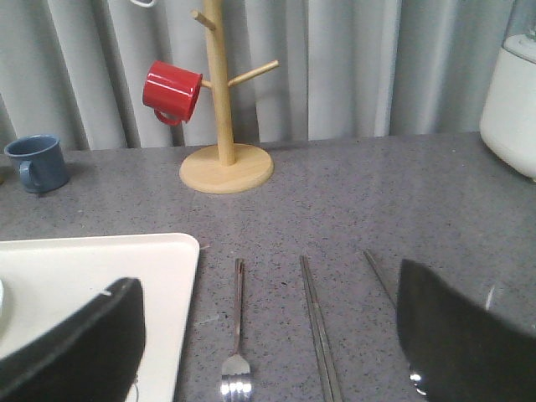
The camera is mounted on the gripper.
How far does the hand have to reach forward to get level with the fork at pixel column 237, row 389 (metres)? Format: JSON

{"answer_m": 0.165}

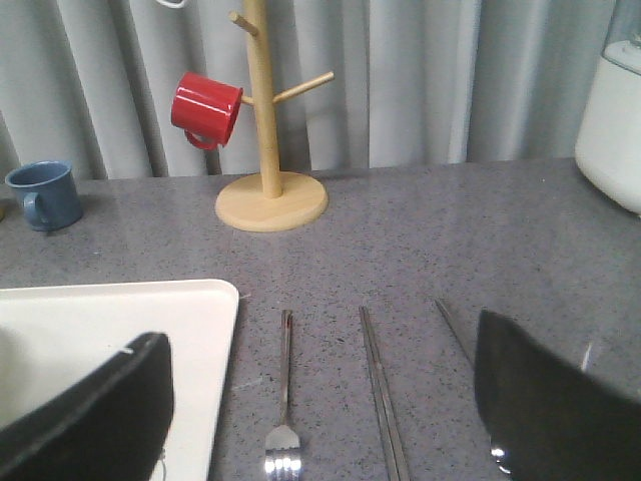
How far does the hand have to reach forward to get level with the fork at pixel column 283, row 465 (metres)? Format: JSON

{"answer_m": 0.165}

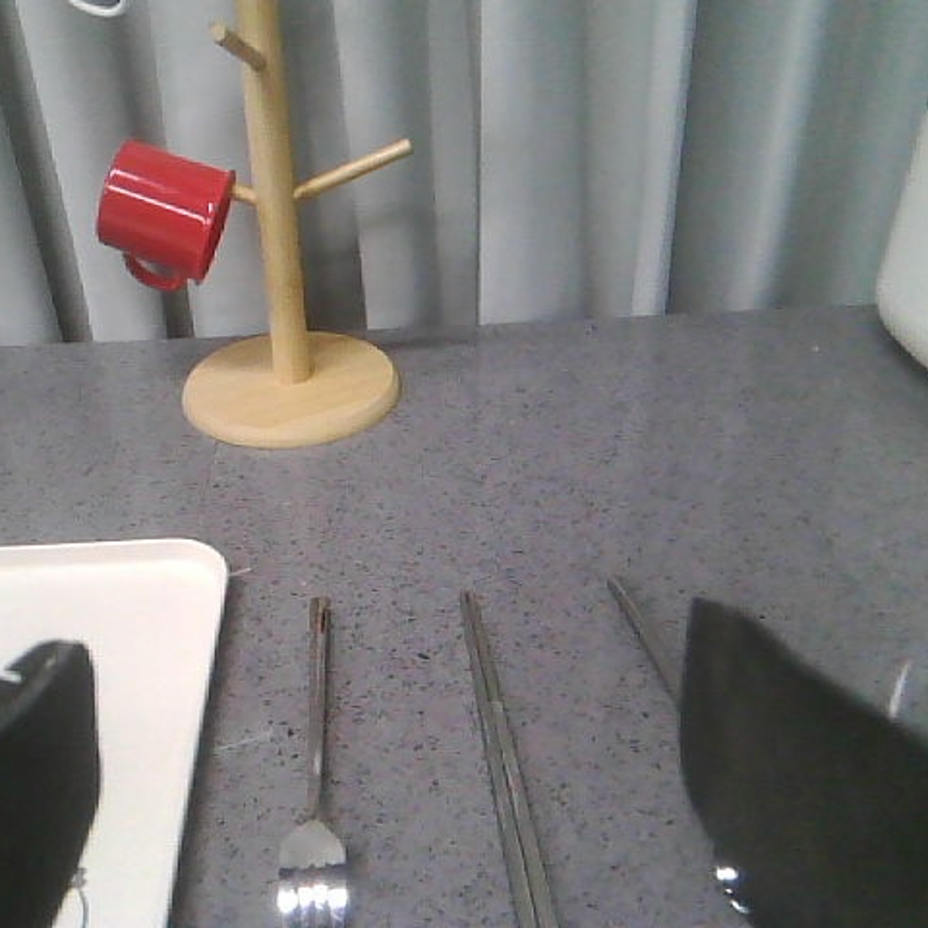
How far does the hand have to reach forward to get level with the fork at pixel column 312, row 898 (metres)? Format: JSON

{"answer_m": 0.164}

